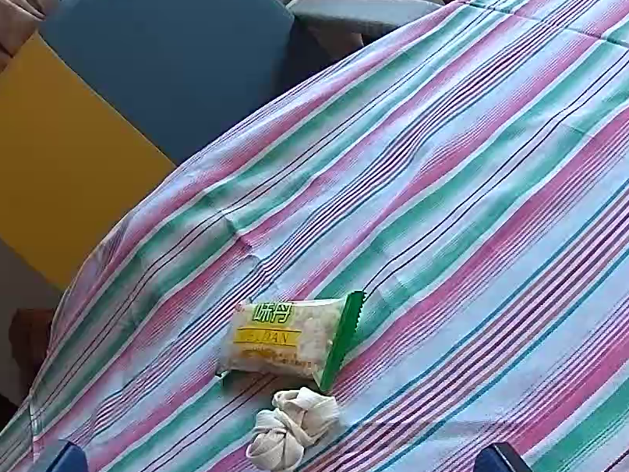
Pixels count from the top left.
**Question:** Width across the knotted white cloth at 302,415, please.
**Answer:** 0.032 metres

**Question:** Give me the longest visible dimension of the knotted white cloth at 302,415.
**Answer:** 0.052 metres

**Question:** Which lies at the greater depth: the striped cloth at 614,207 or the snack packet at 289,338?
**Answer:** the snack packet

